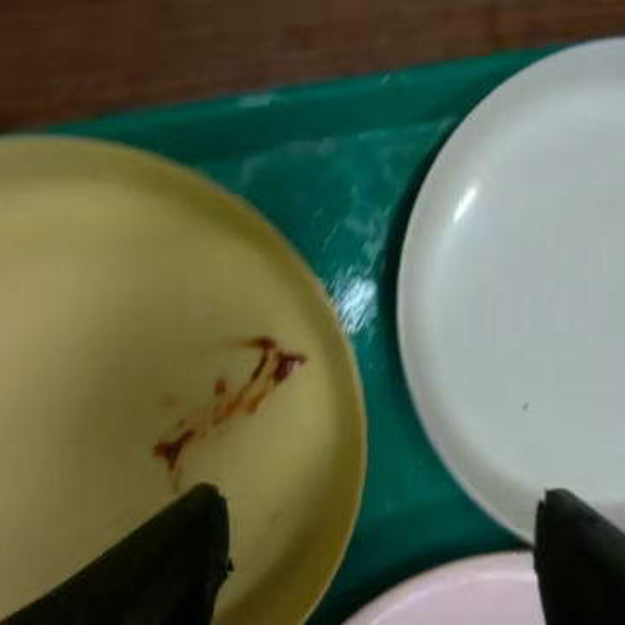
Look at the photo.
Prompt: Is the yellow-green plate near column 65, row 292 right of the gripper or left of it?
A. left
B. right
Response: A

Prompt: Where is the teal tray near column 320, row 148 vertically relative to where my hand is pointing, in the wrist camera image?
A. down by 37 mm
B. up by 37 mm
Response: B

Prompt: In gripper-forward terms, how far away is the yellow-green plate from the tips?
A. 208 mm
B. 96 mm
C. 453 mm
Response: B

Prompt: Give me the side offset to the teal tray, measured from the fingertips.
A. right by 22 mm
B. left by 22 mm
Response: B

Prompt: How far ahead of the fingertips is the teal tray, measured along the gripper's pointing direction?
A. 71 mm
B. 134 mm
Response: B

